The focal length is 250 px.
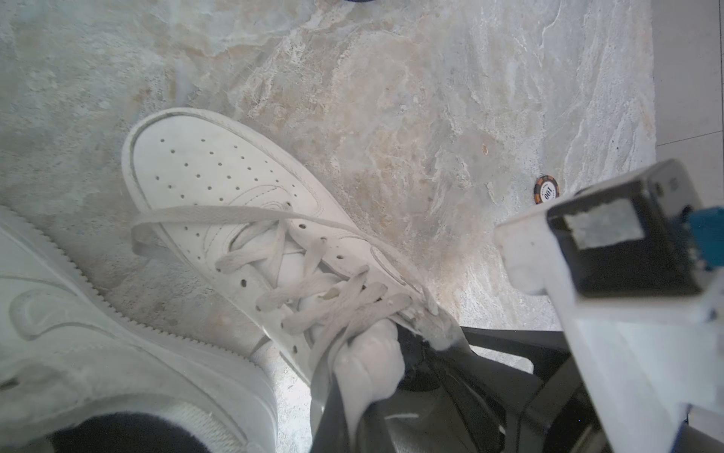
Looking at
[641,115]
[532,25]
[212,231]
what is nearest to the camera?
[212,231]

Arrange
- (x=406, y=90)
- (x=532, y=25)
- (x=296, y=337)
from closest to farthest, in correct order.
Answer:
(x=296, y=337) < (x=406, y=90) < (x=532, y=25)

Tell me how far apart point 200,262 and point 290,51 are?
16.0cm

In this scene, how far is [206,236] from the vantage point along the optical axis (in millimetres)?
146

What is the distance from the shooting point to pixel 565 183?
1.009 feet

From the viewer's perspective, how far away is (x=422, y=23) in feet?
0.770

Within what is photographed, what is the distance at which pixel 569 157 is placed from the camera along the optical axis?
12.18 inches

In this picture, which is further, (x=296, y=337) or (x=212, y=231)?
(x=212, y=231)

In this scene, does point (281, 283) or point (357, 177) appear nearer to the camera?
point (281, 283)

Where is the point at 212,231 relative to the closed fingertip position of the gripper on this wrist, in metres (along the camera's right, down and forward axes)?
(-0.080, -0.054, 0.051)

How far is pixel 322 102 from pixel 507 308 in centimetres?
27.1

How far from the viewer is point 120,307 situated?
16.2 cm

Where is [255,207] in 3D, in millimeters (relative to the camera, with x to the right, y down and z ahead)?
(-56, -17, 149)

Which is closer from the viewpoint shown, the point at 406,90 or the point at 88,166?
the point at 88,166

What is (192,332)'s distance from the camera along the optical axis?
17.5 centimetres

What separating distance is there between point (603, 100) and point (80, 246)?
0.553 m

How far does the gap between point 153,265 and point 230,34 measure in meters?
0.159

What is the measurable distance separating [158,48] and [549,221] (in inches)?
9.19

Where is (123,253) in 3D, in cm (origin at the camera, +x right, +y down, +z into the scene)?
(-14.5, 0.9, 16.2)

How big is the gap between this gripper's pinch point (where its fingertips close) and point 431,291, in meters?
0.166

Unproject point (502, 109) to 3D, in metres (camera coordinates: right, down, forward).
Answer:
(0.162, -0.129, 0.271)

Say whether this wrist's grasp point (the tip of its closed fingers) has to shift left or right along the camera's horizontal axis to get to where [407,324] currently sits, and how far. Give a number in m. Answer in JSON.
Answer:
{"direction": "right", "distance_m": 0.025}

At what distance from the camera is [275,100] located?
0.191 m

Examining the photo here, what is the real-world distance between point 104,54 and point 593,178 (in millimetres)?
497

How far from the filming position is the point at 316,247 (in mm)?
136

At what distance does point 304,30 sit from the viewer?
198 mm

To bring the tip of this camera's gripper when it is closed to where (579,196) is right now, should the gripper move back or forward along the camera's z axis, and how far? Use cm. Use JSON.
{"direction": "back", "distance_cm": 3.3}
